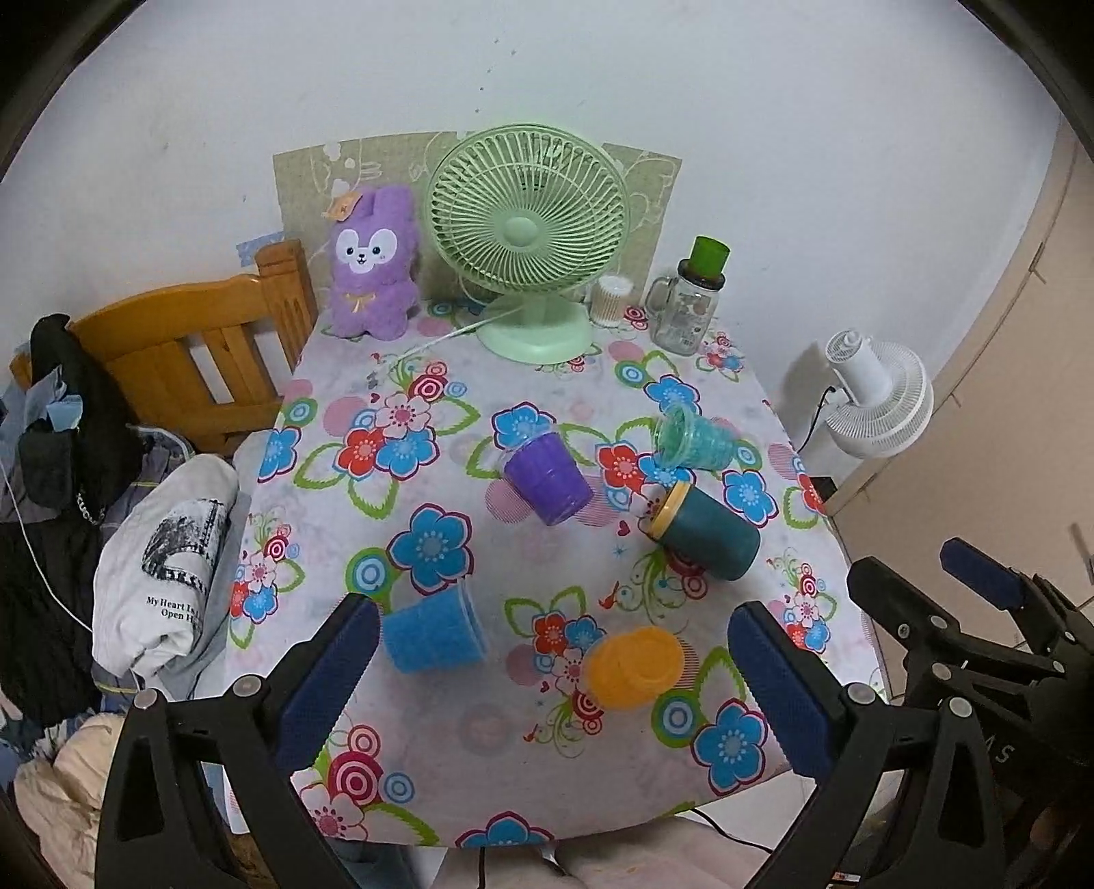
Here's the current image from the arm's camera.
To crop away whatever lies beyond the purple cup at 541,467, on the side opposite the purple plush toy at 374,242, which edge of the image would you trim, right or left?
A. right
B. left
A
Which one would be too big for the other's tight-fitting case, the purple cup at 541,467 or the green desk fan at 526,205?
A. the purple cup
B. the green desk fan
B
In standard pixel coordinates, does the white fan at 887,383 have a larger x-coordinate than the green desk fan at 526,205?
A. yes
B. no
A
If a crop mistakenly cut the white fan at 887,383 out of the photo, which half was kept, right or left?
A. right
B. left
B
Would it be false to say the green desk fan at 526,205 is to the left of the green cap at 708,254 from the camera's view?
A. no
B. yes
A
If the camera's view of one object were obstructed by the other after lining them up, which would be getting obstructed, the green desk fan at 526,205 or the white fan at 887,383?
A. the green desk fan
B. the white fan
B
